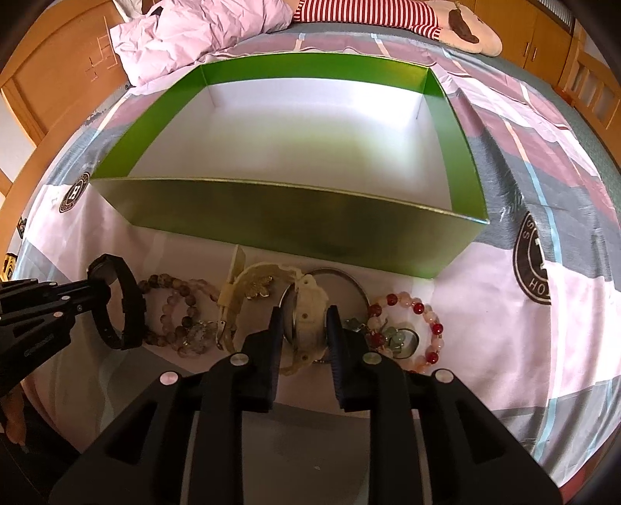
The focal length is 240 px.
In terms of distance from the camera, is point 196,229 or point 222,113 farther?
point 222,113

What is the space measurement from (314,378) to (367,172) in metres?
0.166

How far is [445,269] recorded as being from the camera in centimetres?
15.1

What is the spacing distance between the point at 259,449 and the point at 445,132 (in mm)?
255

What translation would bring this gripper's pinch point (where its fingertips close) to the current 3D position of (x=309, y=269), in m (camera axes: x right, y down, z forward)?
(0.001, -0.026, 0.030)

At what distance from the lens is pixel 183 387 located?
0.206ft

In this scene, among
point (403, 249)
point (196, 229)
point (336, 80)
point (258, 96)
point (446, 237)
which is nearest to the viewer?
point (446, 237)

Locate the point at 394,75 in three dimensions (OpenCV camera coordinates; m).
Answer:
(0.093, -0.189, 0.189)

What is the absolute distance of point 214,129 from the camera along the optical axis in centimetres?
24.4

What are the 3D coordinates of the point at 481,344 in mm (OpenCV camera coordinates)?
(122, 63, 125)

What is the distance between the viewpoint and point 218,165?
214mm

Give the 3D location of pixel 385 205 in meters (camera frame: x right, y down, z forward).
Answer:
(0.034, -0.021, 0.096)

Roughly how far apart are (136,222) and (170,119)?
122 millimetres

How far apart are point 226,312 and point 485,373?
17.5cm

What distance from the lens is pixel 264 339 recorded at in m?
0.089

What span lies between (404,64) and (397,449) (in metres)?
0.286

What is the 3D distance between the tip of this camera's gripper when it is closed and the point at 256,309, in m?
0.039

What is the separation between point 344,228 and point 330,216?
0.012 metres

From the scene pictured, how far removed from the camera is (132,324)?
0.428 ft

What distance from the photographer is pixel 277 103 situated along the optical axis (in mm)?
253

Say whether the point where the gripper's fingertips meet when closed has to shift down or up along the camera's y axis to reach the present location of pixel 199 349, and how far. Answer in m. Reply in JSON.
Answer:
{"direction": "down", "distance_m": 0.027}

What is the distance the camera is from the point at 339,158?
0.204m

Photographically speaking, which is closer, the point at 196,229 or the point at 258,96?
the point at 196,229

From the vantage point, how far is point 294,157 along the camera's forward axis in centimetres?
20.8

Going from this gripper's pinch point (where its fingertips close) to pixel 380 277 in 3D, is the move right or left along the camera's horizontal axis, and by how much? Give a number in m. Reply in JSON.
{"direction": "right", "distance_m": 0.048}

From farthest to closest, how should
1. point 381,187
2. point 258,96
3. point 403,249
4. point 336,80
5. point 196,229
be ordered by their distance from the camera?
1. point 258,96
2. point 336,80
3. point 381,187
4. point 196,229
5. point 403,249

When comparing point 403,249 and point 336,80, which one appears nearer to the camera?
point 403,249
